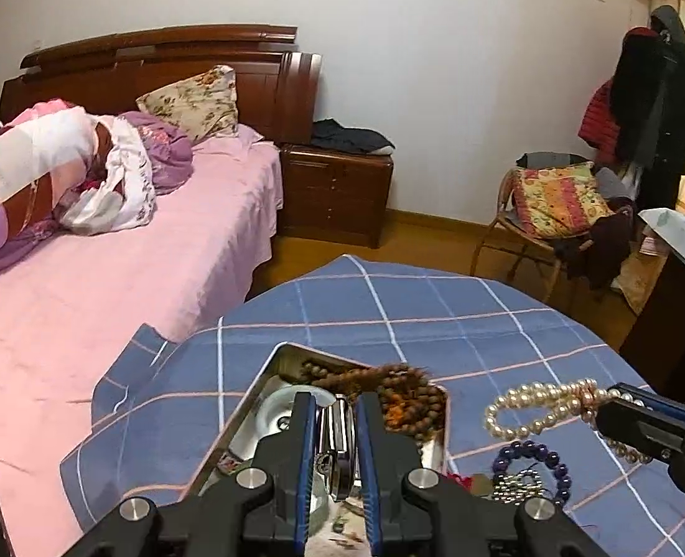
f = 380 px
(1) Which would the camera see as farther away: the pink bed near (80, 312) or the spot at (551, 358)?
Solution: The pink bed near (80, 312), by depth.
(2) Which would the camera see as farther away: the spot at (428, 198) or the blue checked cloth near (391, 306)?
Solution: The spot at (428, 198), by depth.
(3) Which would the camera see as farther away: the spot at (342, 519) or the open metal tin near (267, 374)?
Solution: The open metal tin near (267, 374), by depth.
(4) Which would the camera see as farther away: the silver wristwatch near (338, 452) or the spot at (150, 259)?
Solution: The spot at (150, 259), by depth.
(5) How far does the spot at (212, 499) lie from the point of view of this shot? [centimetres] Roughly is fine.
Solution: I'd say 7 cm.
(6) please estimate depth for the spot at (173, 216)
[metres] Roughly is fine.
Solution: About 0.95 m from the camera.
